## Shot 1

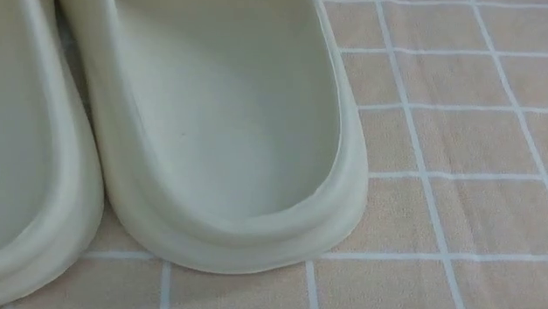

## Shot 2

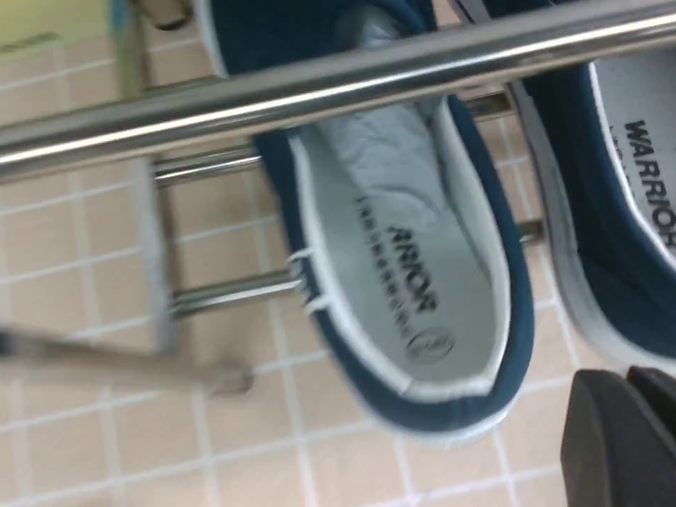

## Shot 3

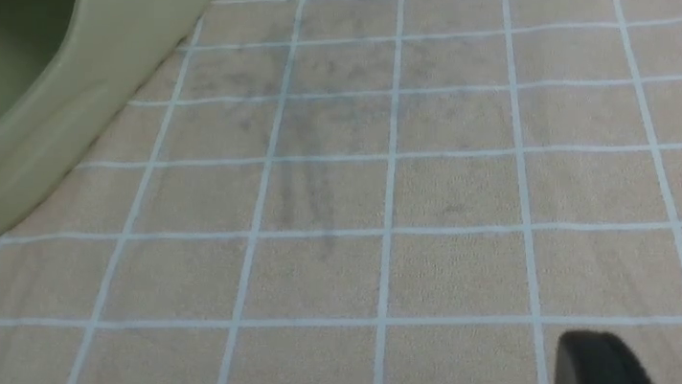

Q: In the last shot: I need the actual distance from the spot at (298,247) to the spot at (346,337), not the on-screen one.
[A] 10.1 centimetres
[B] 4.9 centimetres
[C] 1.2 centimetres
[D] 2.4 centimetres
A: B
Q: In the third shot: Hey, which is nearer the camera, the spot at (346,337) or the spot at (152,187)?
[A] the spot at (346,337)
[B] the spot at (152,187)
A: A
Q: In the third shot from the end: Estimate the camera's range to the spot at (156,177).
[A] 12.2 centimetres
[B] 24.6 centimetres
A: B
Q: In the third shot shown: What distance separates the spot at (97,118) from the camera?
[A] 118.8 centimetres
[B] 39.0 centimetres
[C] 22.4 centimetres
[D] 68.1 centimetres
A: B
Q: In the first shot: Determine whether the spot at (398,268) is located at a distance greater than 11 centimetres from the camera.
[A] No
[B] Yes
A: B
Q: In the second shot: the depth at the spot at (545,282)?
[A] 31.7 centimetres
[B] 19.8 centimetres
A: A
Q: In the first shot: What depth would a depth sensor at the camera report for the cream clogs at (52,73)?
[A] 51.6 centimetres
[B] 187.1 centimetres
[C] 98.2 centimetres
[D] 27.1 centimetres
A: D
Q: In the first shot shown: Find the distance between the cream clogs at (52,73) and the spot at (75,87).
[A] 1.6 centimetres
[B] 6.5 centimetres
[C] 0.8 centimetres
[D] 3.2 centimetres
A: D
